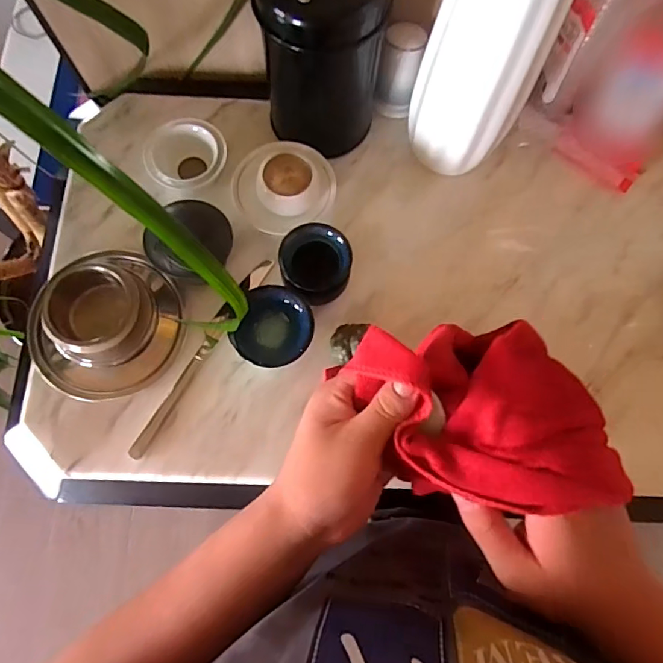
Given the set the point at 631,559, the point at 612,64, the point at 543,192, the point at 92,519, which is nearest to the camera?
the point at 631,559

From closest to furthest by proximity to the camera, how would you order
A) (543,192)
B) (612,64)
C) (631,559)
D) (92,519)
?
(631,559) → (612,64) → (543,192) → (92,519)

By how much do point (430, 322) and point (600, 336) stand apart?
154 mm

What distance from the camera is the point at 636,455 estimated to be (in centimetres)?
41.6

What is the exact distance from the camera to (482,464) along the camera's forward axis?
0.821ft

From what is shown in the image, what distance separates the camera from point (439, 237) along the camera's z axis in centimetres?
46.1

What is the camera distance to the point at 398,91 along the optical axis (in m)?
0.476

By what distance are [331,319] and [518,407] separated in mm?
212

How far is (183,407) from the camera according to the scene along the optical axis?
1.387 feet

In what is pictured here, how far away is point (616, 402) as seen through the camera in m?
0.424

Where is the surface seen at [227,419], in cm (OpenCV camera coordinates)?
(-9.1, 7.7, 42.1)

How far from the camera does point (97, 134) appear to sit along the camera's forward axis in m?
0.482

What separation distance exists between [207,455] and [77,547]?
1177 millimetres

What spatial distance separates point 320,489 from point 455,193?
1.082 ft

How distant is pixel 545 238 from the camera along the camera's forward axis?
1.505 feet

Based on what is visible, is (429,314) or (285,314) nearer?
(285,314)

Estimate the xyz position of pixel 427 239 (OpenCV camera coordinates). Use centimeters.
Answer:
(9.2, -8.8, 46.1)

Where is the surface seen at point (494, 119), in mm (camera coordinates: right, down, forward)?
(133, -173, 394)

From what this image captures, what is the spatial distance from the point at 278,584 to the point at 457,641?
0.100 metres

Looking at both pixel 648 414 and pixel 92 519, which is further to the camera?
pixel 92 519

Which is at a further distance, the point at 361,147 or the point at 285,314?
the point at 361,147

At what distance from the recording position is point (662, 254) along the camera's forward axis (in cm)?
46.5

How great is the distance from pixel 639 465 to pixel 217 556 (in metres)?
0.360
